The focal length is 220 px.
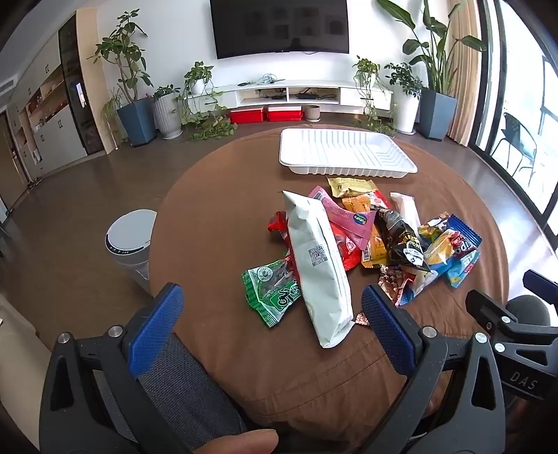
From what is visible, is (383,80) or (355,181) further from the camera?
(383,80)

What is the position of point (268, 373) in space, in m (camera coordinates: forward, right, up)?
(0.181, -0.004, -0.149)

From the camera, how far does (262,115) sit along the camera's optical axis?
2.076 metres

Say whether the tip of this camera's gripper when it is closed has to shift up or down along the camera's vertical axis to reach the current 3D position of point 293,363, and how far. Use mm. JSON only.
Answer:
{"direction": "down", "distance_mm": 105}

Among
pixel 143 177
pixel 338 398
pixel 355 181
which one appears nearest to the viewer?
pixel 338 398

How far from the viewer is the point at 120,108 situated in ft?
5.723

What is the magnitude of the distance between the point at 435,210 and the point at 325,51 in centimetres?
218.2

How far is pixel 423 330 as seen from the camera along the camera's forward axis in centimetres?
6.2

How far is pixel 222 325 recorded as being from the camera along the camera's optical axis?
222 millimetres

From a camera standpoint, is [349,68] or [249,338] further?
[349,68]

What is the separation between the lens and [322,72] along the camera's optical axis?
6.051 ft

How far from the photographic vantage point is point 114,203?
56.06 inches

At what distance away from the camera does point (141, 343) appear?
0.198 feet

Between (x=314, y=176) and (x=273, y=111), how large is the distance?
194.5 centimetres

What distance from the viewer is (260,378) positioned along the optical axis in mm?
176

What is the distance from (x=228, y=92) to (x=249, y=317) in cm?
217.8

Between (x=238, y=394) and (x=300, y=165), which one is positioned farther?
(x=300, y=165)

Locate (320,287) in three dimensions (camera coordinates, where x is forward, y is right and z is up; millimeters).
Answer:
(198, 46, -60)

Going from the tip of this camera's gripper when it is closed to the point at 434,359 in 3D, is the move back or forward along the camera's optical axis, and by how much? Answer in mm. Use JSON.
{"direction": "back", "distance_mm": 84}

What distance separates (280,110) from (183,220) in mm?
2056

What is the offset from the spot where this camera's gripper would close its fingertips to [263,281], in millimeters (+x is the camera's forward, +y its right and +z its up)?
(103, -9, -27)

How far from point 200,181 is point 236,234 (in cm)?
19.3

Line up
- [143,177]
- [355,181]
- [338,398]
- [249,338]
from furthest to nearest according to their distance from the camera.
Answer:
1. [143,177]
2. [355,181]
3. [249,338]
4. [338,398]

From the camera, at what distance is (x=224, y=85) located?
6.511 ft

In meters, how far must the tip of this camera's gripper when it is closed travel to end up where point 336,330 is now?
0.098

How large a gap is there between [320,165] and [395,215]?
18.7 centimetres

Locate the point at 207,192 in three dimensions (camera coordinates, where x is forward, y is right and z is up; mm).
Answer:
(416, -130, 65)
